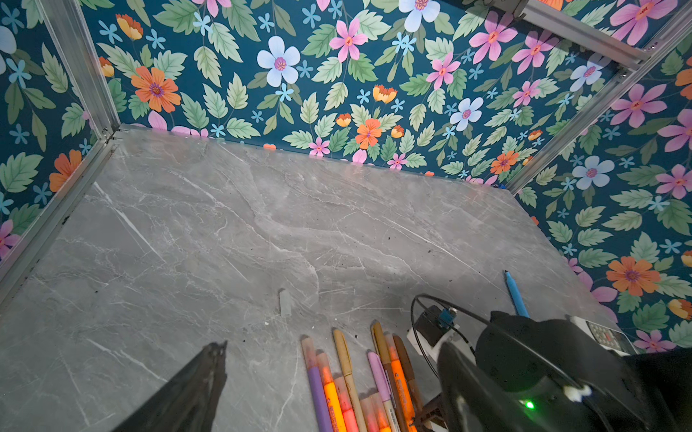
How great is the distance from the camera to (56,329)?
286mm

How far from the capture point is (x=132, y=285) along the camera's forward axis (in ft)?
1.104

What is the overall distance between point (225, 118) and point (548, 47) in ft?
2.524

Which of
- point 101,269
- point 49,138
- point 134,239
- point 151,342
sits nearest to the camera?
point 151,342

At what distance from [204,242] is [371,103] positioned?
0.477 m

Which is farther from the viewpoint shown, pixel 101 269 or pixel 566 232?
pixel 566 232

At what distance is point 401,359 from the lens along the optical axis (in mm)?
370

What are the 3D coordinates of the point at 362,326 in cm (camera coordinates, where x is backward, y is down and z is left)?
(-39.3, 16.4, -4.9)

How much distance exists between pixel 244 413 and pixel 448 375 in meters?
0.297

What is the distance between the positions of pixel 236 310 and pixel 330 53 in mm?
498

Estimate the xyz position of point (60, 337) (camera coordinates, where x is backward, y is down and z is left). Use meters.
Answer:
(-0.282, 0.130, 0.318)

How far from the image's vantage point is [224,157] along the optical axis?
54.5cm

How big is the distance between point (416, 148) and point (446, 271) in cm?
35.7

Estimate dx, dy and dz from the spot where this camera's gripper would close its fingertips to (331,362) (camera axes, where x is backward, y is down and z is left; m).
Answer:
(-0.254, 0.143, -0.001)

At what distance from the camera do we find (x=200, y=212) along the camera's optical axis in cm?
43.9

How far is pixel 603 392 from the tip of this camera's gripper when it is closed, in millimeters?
178

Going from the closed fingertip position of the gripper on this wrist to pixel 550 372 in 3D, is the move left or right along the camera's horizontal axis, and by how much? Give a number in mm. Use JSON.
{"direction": "right", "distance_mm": 144}

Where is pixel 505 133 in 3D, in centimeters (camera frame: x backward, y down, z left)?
(-71.7, -23.9, -51.7)

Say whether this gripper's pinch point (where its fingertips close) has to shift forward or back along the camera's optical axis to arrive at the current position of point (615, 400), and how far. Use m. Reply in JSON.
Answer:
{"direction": "forward", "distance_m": 0.052}

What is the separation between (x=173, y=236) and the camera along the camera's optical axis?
39.7 cm

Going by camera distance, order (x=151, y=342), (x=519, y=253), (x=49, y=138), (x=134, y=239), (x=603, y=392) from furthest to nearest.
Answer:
(x=519, y=253) > (x=49, y=138) > (x=134, y=239) > (x=151, y=342) > (x=603, y=392)

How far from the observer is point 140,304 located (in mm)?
325

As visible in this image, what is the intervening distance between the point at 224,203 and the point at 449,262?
49.0 centimetres

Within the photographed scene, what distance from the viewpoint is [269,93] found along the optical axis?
0.546 metres

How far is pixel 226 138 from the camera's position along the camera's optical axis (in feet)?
1.980

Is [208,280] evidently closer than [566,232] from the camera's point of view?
Yes

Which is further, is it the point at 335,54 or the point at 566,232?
the point at 566,232
